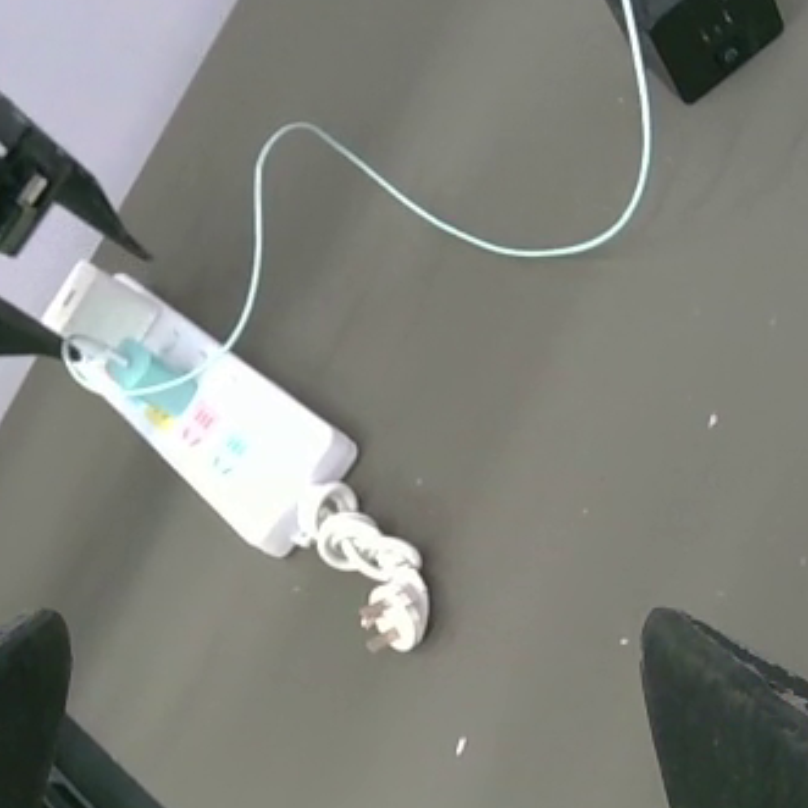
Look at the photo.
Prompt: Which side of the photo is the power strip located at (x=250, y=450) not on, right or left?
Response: Right.

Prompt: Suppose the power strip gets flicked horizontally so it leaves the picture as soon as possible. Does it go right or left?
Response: Left.

